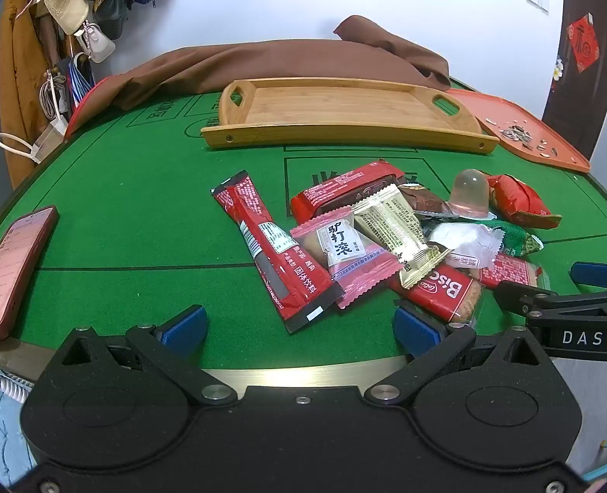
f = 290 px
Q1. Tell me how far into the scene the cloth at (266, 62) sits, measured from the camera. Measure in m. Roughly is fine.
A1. About 0.48 m.

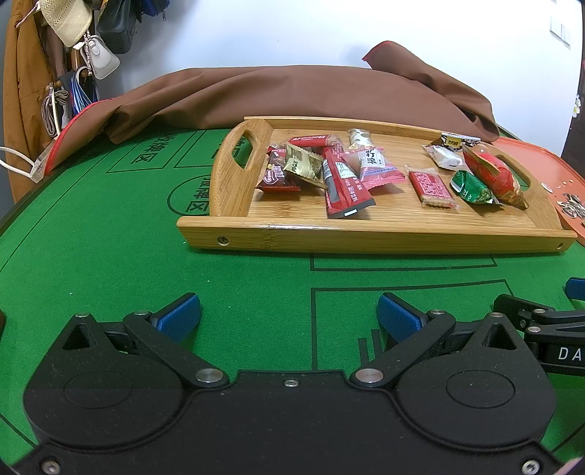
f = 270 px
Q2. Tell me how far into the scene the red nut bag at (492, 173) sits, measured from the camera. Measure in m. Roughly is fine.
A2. About 0.21 m.

